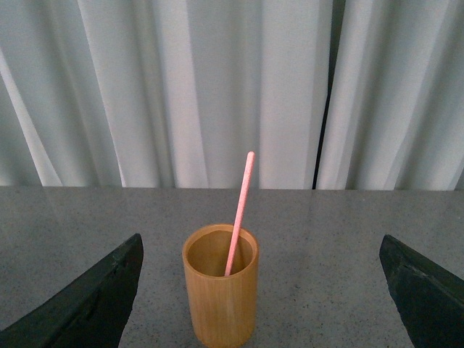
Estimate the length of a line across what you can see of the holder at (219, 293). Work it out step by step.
True span ≈ 7.4 cm
Edges: (186, 286), (257, 286)
Apparent span = 257 − 186 = 71 px
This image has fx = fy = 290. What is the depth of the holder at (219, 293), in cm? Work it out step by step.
Depth = focal length × true span ÷ apparent span = 290 × 7.4 ÷ 71 = 30.2 cm
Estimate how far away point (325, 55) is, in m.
0.51
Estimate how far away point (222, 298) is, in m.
0.29
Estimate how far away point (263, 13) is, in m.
0.48
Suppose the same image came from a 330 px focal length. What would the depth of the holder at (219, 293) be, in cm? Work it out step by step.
Depth = focal length × true span ÷ apparent span = 330 × 7.4 ÷ 71 = 34.4 cm
